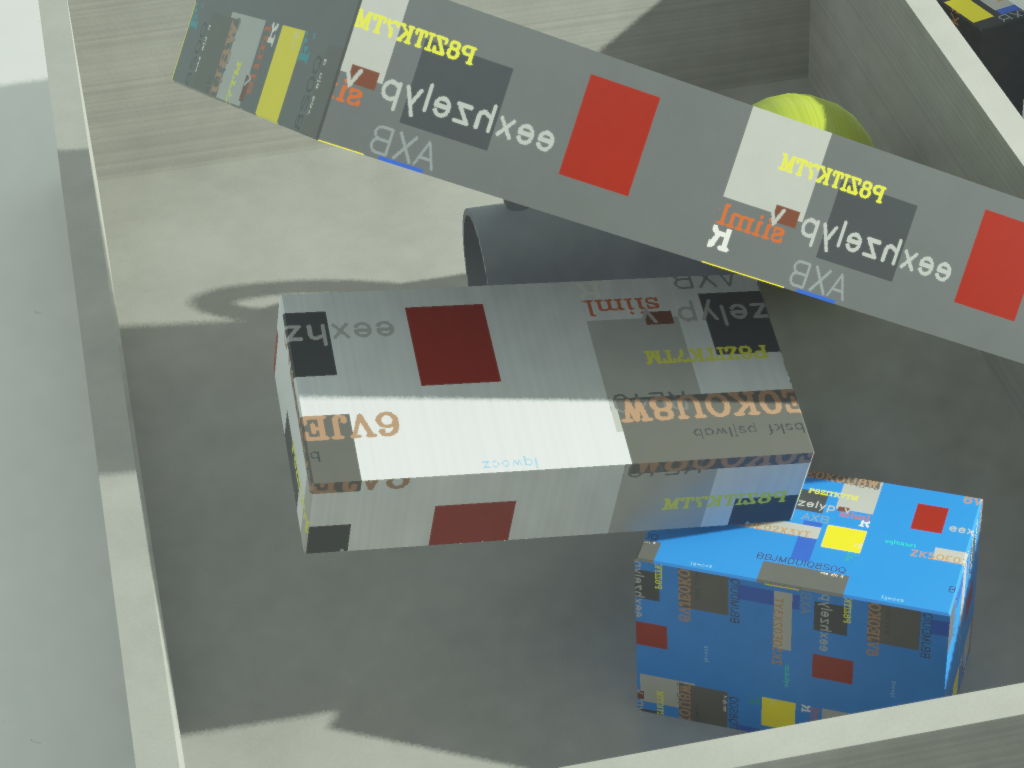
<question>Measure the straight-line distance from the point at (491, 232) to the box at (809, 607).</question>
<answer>Approximately 10.9 inches.</answer>
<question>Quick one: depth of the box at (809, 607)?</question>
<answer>Estimated at 35.7 inches.</answer>
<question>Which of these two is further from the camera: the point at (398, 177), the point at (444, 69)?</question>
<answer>Probably the point at (398, 177).</answer>
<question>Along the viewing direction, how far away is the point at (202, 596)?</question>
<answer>It's about 40.5 inches away.</answer>
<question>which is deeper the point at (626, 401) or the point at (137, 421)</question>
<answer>The point at (137, 421) is the farther one.</answer>
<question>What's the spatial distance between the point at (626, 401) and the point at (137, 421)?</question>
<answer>It's about 11.8 inches.</answer>
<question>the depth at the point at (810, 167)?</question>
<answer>Estimated at 34.3 inches.</answer>
